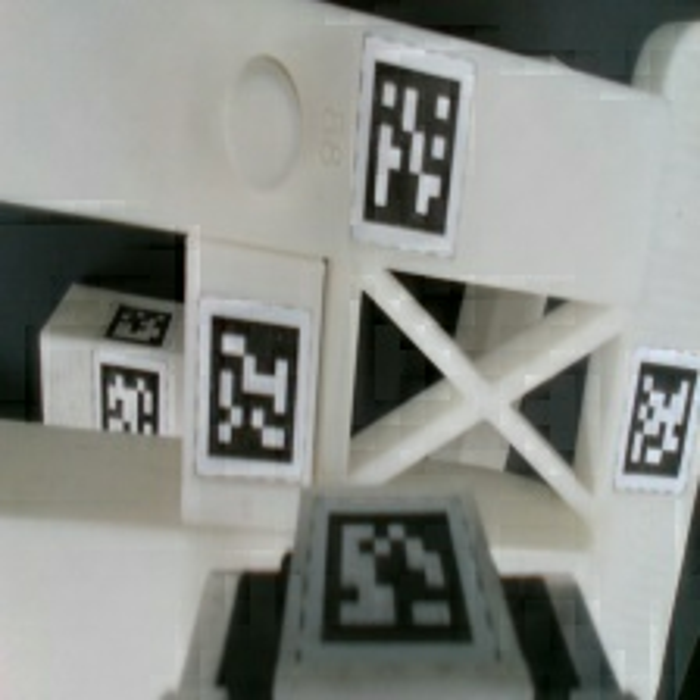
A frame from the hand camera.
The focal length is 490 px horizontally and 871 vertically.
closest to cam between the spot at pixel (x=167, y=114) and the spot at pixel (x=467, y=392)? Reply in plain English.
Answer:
Of the spot at pixel (x=167, y=114) and the spot at pixel (x=467, y=392), the one in front from the camera's view is the spot at pixel (x=167, y=114).
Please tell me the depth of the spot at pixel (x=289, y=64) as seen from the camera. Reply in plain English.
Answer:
The distance between the lens and the spot at pixel (x=289, y=64) is 10.6 cm.
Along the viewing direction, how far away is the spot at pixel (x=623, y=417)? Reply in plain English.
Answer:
From the lens, the spot at pixel (x=623, y=417) is about 14.3 cm away.
